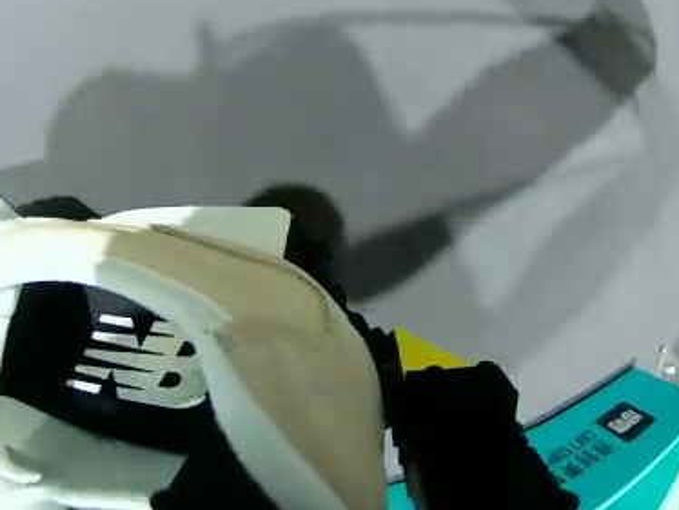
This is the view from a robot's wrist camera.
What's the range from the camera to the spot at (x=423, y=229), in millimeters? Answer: 278 mm
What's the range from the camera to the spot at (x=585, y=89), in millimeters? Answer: 293 mm
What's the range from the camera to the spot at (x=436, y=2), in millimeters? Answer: 244 mm
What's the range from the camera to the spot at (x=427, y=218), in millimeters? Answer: 277 mm
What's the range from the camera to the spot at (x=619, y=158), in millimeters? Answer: 320 mm
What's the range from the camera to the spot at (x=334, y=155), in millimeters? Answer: 252 mm
